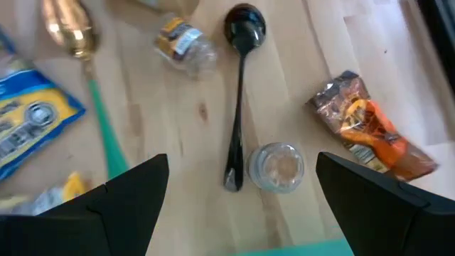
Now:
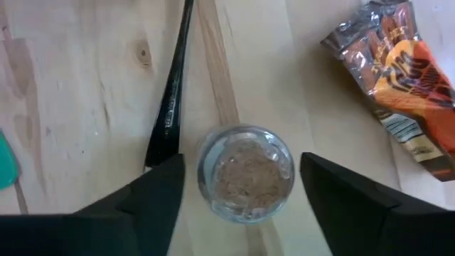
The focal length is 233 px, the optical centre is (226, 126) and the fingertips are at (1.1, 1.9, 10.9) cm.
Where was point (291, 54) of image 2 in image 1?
[288, 109]
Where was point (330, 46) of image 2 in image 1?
[311, 106]
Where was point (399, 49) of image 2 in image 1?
[356, 105]
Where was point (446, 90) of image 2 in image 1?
[382, 130]
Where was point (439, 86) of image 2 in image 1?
[378, 127]
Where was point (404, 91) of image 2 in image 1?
[359, 130]
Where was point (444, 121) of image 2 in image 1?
[384, 148]
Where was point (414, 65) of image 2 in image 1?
[366, 115]
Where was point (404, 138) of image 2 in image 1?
[366, 160]
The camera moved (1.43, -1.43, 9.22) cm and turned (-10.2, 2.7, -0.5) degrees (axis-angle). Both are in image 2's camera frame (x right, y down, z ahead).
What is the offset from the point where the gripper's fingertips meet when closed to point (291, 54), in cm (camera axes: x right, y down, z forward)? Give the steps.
In image 1: (288, 109)
Lens distortion: small, but the parallax is too slight for a reliable depth
Depth by eye ≈ 14.6 cm
Right of the camera = (x − centre x) × depth / focal length = (291 − 226) × 14.6 / 233 = 4.1 cm
Down from the camera = (y − centre y) × depth / focal length = (54 − 126) × 14.6 / 233 = -4.5 cm
Offset = (right, down, depth) − fingertips = (4.1, -4.5, 14.6) − (1.1, 1.9, 10.9) = (3.0, -6.4, 3.7) cm
Would the fingertips close on that exact spot? no
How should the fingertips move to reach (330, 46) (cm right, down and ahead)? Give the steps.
In image 1: (311, 106)
Lens distortion: small
With the camera's turn undone = (311, 106) rotated by (10.2, -2.7, 0.5) degrees = (302, 65)
Parallax in x = 302 − 330 = -28 px
Pixels from centre = 302 − 226 = 76 px
Depth = (focal length × move right − pixels from centre × move ahead) / parallax = (233 × 1.43 − 76 × 9.22) / (-28) = (333.19 − 700.72) / (-28) = -367.53 / (-28) = 13.1 cm
Right of the camera = (x − centre x) × depth / focal length = (330 − 226) × 13.1 / 233 = 5.8 cm
Down from the camera = (y − centre y) × depth / focal length = (46 − 126) × 13.1 / 233 = -4.5 cm
Offset = (right, down, depth) − fingertips = (5.8, -4.5, 13.1) − (1.1, 1.9, 10.9) = (4.7, -6.4, 2.2) cm
Would the fingertips close on that exact spot? no
